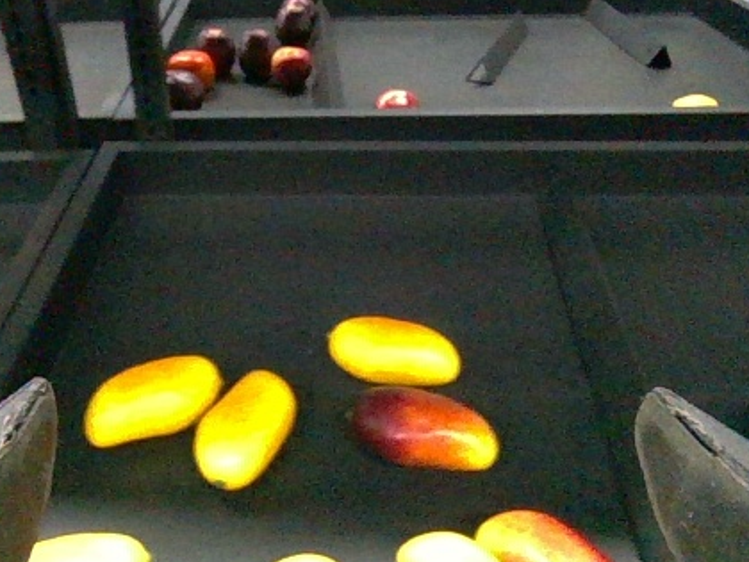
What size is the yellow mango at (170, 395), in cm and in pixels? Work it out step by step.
Real size ≈ 11.6 cm
Edge pixels: (86, 413), (222, 384)
Size in the image = sqrt((222 - 86)^2 + (413 - 384)^2) = 139 px
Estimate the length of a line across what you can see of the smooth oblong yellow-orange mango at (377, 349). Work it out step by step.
Real size ≈ 11.7 cm
Edge pixels: (328, 348), (456, 353)
Size in the image = sqrt((456 - 328)^2 + (353 - 348)^2) = 128 px
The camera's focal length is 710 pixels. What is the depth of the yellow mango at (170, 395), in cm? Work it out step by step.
Distance = focal length * real size / size in the image = 710 * 11.6 / 139 = 59.3 cm
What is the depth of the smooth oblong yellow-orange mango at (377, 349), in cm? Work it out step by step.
Distance = focal length * real size / size in the image = 710 * 11.7 / 128 = 64.9 cm
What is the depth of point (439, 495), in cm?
54.5
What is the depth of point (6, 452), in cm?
8.3
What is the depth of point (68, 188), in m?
0.845
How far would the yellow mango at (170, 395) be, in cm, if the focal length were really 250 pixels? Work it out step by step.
Distance = focal length * real size / size in the image = 250 * 11.6 / 139 = 20.9 cm
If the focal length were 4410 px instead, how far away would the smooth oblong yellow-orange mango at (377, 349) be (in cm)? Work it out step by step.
Distance = focal length * real size / size in the image = 4410 * 11.7 / 128 = 403.1 cm
